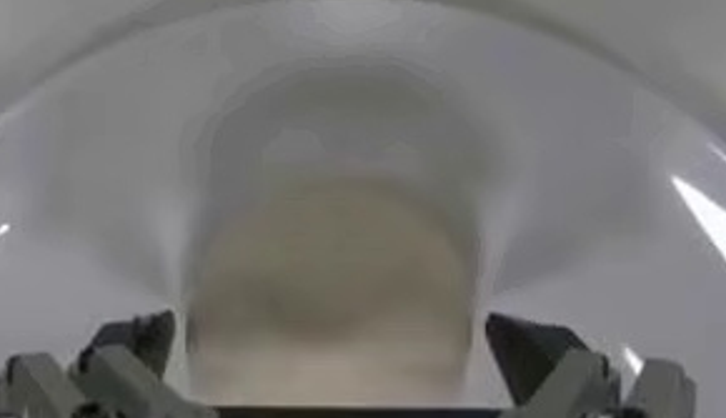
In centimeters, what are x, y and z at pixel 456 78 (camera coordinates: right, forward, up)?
(2.7, 24.1, 3.8)

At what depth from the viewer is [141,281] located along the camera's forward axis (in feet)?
0.797

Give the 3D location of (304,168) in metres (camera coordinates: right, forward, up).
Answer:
(-0.018, 0.246, 0.012)

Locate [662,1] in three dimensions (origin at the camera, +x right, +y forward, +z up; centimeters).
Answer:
(9.6, 27.2, 6.7)

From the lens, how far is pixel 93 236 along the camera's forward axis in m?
0.239

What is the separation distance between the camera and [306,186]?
246 mm

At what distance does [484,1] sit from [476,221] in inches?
2.85

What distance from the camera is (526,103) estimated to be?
243mm

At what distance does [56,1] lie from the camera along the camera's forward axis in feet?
0.839

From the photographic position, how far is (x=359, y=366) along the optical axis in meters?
0.247

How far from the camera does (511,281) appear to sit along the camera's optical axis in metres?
0.254

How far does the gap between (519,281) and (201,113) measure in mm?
107

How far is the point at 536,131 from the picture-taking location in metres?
0.246

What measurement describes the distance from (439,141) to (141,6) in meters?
0.104

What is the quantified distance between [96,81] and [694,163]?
172 mm

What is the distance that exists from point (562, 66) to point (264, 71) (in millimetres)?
85

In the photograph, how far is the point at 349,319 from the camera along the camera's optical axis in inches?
9.68

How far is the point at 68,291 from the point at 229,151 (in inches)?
2.45
